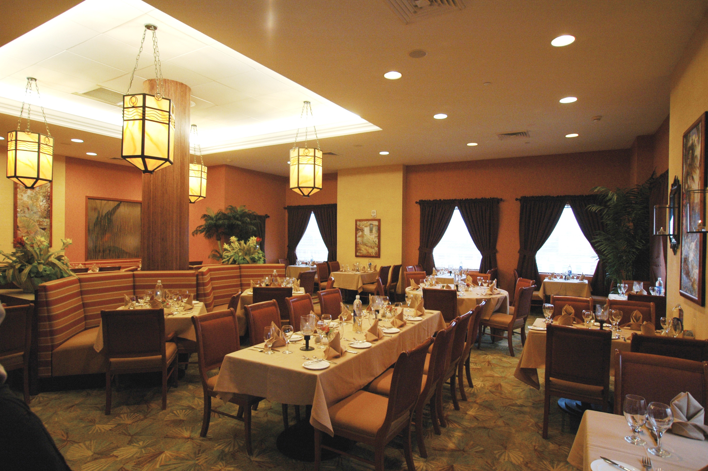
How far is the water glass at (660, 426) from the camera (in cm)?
147.3
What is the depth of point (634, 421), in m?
1.51
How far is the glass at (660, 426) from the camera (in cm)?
147.3
